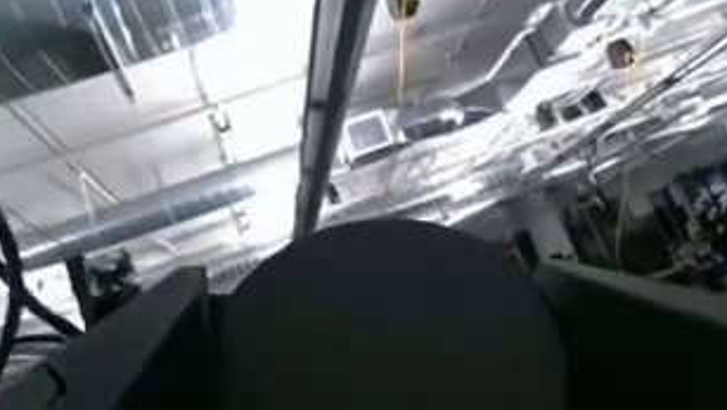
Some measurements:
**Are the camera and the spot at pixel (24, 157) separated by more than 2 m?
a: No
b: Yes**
b

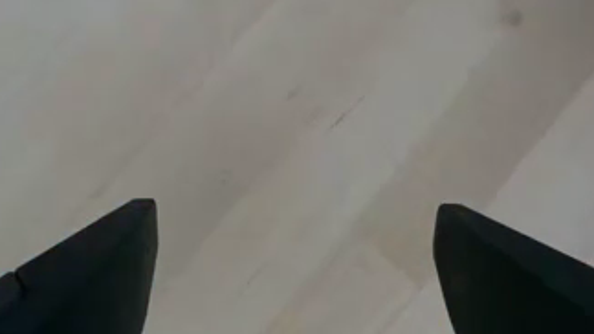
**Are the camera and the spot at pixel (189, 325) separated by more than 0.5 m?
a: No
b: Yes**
a

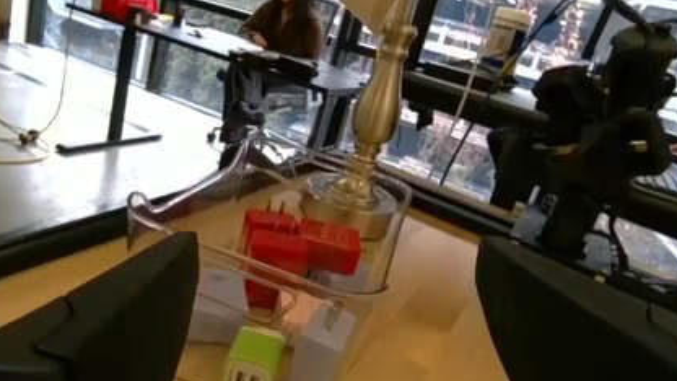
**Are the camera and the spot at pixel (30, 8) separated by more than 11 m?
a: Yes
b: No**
b

